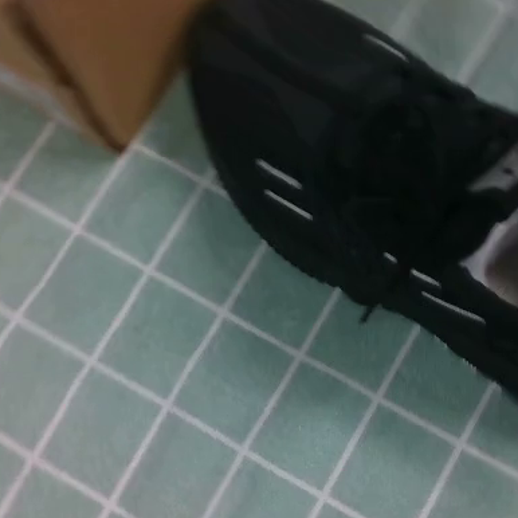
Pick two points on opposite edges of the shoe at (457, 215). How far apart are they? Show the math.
Real span ~ 8.2 cm
Edges: (404, 315), (513, 113)
Span in the image = sqrt((513 - 404)**2 + (315 - 113)**2) = 230 px
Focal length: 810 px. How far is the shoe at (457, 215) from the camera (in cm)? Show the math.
Depth = focal length * real span / span in the image = 810 * 8.2 / 230 = 28.9 cm
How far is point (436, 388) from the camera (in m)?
0.32
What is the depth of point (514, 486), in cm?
31.3
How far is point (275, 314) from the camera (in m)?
0.33
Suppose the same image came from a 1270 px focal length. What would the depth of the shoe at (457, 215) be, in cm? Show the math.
Depth = focal length * real span / span in the image = 1270 * 8.2 / 230 = 45.3 cm
